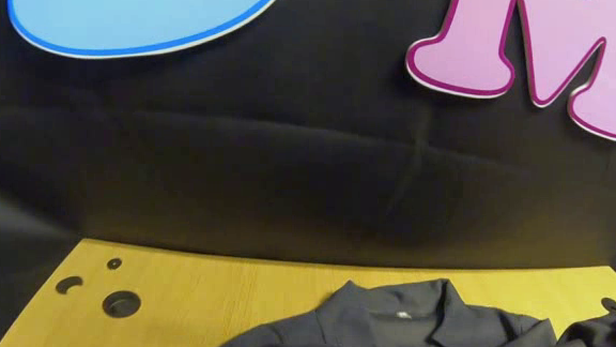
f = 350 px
The estimated depth of the spot at pixel 551,161 from the camera is 14.0 in.
The camera is separated from the spot at pixel 77,177 by 14.3 in.
Taking depth into account, the spot at pixel 236,129 and the spot at pixel 492,42 are 10.6 in apart.
The spot at pixel 535,17 lies at a distance from the spot at pixel 559,231 of about 15.3 in.
